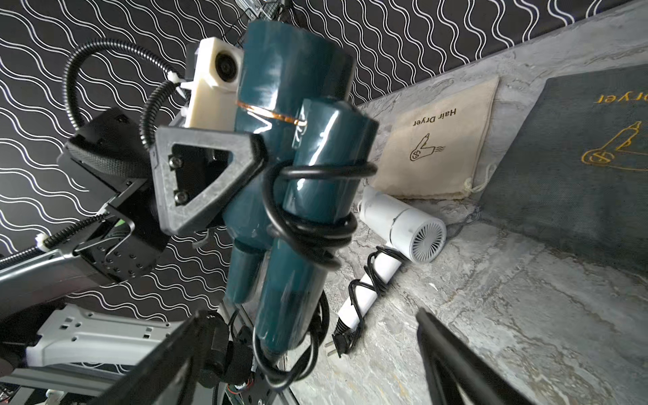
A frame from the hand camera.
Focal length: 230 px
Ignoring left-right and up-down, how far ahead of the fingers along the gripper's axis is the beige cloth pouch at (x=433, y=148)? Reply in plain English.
Looking down the gripper's axis, the fingertips are behind the beige cloth pouch at (x=433, y=148) by 14.7 inches.
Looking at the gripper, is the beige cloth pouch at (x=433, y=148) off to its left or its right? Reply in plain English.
To grasp the beige cloth pouch at (x=433, y=148), the jaws have to slide right.
